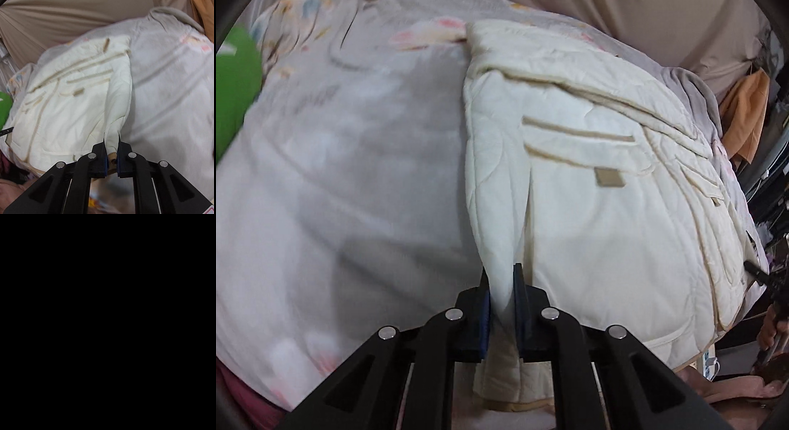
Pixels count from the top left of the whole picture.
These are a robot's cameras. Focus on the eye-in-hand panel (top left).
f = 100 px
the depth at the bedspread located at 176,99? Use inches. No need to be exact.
6in

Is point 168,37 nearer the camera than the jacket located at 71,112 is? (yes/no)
No

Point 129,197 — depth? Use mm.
97mm

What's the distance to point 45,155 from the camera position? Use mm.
178mm

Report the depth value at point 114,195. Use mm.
106mm

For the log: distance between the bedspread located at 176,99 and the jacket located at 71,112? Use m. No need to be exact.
0.22m

